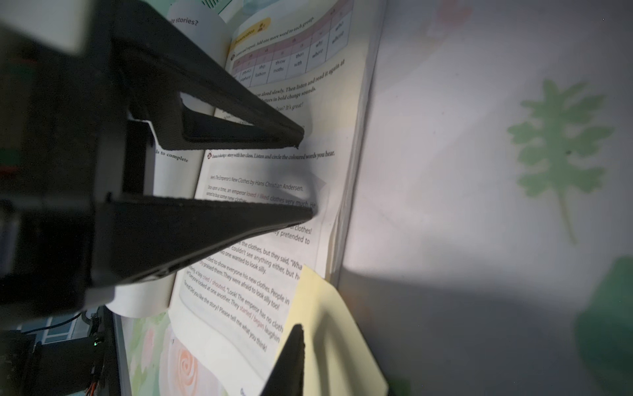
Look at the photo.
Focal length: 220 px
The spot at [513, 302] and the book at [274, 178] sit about 12.4 cm from each other.
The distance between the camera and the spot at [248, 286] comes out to 14.0 cm.
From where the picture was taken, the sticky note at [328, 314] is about 9.9 cm away.
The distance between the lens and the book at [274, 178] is 14.4 cm.
